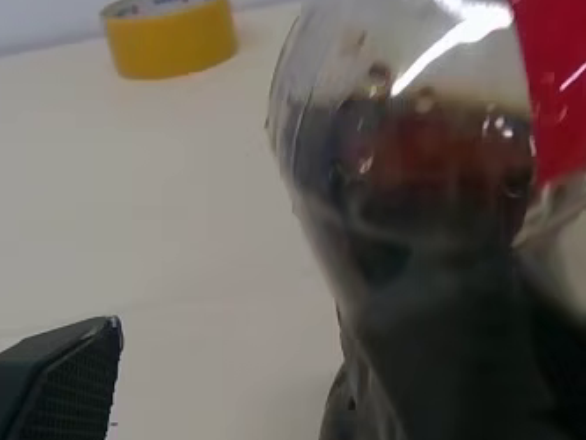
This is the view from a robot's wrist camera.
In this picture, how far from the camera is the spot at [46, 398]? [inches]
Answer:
2.9 in
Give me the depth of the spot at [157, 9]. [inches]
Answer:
17.6 in
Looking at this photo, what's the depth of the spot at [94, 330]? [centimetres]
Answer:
9.2 cm
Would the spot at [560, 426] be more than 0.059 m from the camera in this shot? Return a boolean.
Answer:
true
